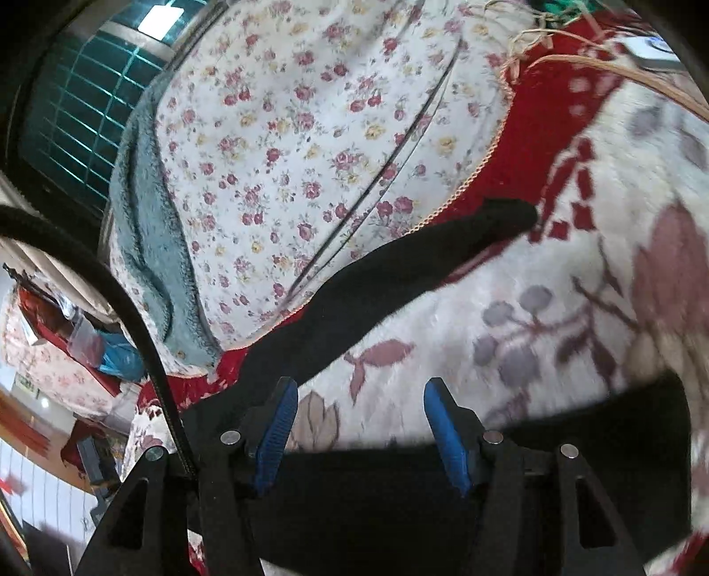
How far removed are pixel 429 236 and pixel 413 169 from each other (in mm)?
131

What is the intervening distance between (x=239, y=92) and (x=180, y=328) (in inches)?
21.15

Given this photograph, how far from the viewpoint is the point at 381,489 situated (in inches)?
5.78

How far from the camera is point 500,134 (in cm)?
23.3

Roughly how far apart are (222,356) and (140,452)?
44.4 cm

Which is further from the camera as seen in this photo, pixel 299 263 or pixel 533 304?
pixel 299 263

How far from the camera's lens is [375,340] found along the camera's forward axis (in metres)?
0.26

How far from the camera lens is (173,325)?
598mm

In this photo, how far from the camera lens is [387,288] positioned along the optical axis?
27.6 centimetres

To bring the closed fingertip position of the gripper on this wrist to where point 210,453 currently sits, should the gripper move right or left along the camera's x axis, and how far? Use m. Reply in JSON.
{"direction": "left", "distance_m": 0.047}

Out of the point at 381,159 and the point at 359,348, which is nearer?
the point at 359,348

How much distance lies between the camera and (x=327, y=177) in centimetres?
34.2

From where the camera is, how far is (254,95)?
1.004 feet

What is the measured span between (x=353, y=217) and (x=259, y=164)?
19.4 centimetres

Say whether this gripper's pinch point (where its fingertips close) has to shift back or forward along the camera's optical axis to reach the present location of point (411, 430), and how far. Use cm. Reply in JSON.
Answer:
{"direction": "forward", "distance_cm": 5.0}

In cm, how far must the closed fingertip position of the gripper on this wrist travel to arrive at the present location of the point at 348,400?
11.2

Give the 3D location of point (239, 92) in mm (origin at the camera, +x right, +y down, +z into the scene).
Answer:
(-189, -358, 302)

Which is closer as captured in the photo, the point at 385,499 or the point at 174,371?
the point at 385,499

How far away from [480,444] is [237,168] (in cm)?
49.0

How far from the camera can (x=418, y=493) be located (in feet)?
0.44

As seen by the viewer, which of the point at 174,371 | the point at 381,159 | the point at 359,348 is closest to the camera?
the point at 359,348

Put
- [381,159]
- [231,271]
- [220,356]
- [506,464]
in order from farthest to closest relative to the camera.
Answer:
[220,356], [231,271], [381,159], [506,464]

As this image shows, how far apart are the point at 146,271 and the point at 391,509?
719 millimetres

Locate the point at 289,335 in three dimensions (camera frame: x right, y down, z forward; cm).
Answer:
(-8.6, 2.6, 34.2)

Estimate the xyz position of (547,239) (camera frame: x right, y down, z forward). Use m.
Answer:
(0.170, -0.066, 0.193)

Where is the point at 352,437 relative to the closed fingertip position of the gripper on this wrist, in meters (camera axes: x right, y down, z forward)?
(-0.005, 0.063, 0.076)

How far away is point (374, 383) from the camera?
0.741 ft
